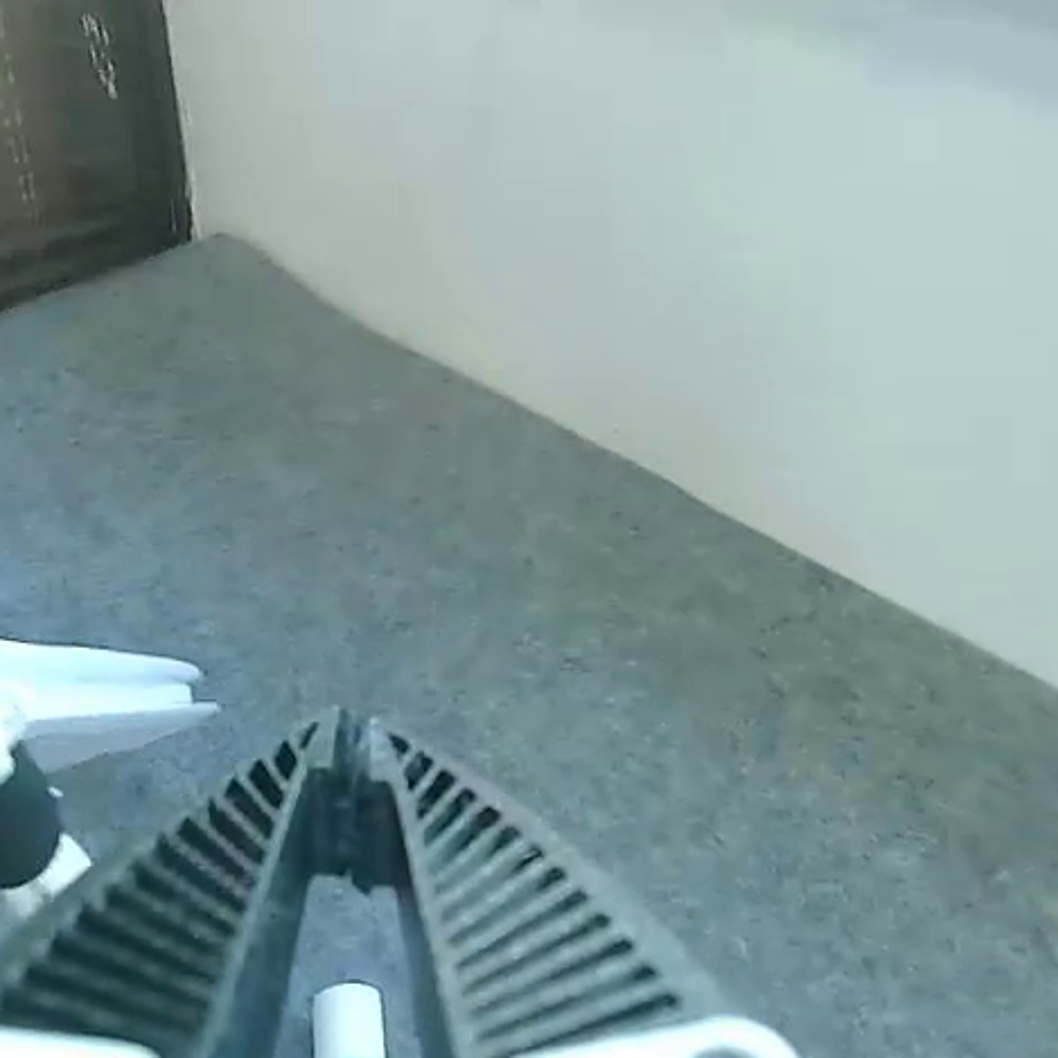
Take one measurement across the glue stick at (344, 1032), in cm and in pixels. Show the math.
Real size ≈ 2.0 cm
Opposite edges: (312, 1032), (384, 1032)
Size in pixels = 384 − 312 = 72 px
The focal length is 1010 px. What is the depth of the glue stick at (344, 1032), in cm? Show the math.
Depth = focal length × real size ÷ size in pixels = 1010 × 2.0 ÷ 72 = 28.1 cm
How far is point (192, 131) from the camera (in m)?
0.613
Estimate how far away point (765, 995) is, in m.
0.311
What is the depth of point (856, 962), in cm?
32.0
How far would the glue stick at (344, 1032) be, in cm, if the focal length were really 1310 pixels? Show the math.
Depth = focal length × real size ÷ size in pixels = 1310 × 2.0 ÷ 72 = 36.4 cm
